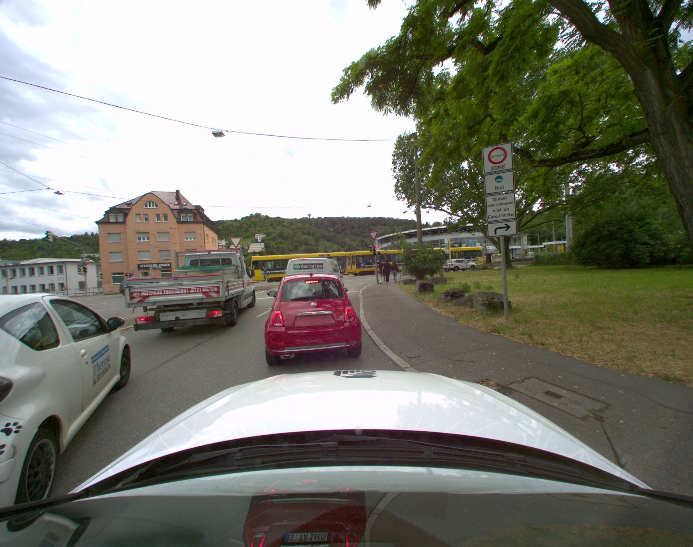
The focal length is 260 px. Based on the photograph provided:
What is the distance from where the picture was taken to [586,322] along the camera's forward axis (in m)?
5.01

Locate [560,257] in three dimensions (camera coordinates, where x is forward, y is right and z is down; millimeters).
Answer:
(28459, 22982, -1517)

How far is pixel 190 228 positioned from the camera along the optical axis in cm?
4664

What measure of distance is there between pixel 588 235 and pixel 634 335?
2357 centimetres

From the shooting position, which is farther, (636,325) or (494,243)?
(494,243)

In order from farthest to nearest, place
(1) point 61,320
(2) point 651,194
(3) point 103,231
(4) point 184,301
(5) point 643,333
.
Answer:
1. (3) point 103,231
2. (2) point 651,194
3. (4) point 184,301
4. (5) point 643,333
5. (1) point 61,320

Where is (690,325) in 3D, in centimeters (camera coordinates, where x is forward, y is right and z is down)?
(437, 573, 90)

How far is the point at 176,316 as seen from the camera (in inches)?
255

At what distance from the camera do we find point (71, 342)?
2.28 m

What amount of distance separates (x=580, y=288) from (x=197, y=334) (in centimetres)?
1223

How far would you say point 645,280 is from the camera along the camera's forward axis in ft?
32.2

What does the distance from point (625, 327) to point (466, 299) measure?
3683 mm

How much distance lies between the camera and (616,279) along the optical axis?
10591 millimetres

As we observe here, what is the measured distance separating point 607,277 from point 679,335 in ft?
34.1

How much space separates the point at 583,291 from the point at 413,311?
5.58m

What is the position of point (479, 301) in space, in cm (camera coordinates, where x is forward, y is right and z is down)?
(663, 328, 76)

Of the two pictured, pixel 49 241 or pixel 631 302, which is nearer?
pixel 631 302

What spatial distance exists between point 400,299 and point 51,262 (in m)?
87.2

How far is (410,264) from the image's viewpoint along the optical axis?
18259mm

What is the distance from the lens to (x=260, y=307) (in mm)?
10889

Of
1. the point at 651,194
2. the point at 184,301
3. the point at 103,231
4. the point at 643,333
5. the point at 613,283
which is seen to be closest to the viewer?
the point at 643,333

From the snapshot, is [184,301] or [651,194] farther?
[651,194]

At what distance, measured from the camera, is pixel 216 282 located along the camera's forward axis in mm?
8174
